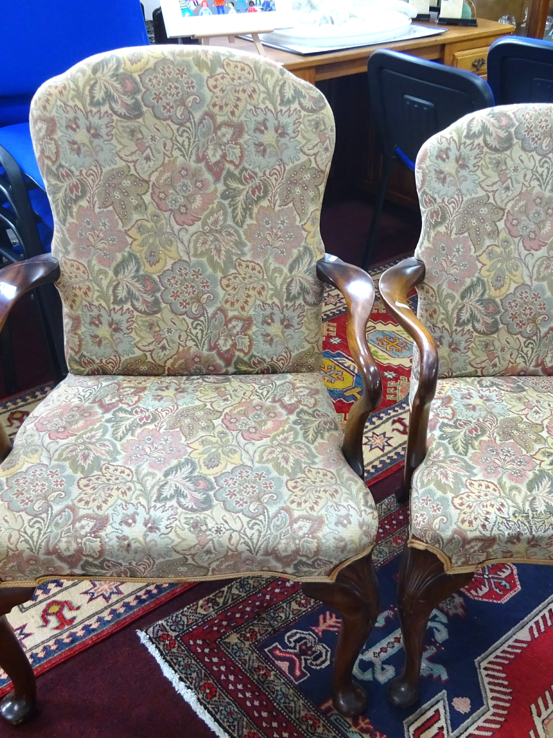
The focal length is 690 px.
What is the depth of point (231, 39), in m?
1.93
